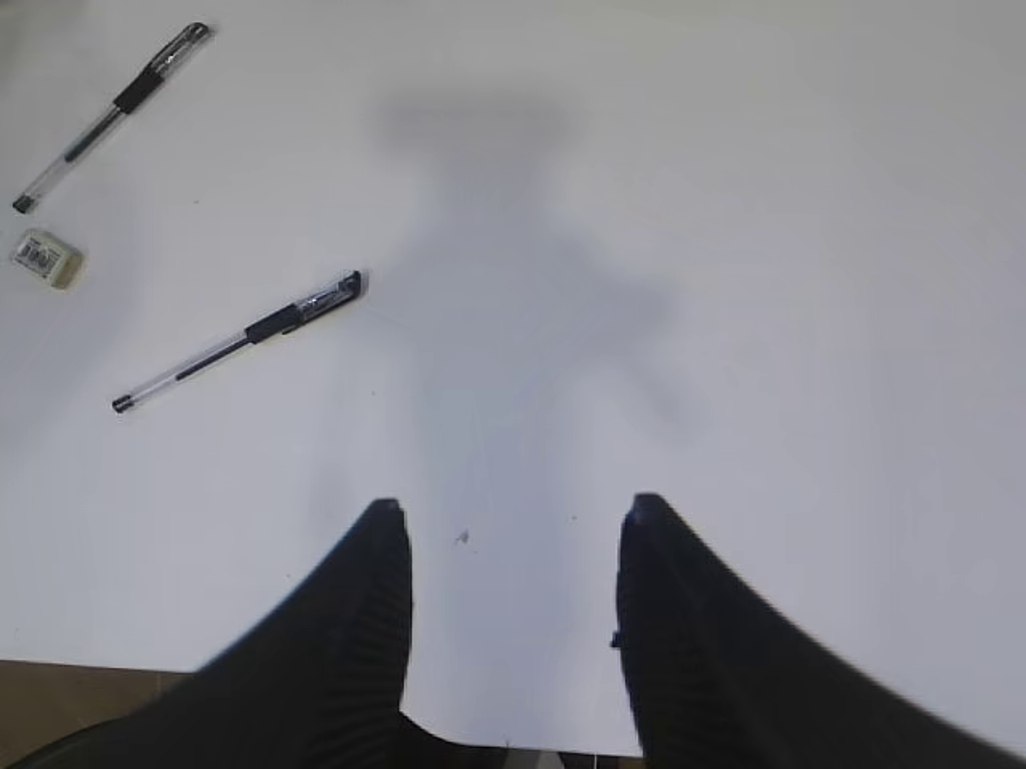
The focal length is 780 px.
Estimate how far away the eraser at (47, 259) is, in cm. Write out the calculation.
True size ≈ 2.4 cm
Opposite edges: (37, 276), (60, 239)
Size in the image = √((60 - 37)² + (276 - 239)²) = 44 px
Depth = focal length × true size / size in the image = 780 × 2.4 / 44 = 42.5 cm
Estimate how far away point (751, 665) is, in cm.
7.4
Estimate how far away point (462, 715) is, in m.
0.387
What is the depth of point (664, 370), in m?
0.395
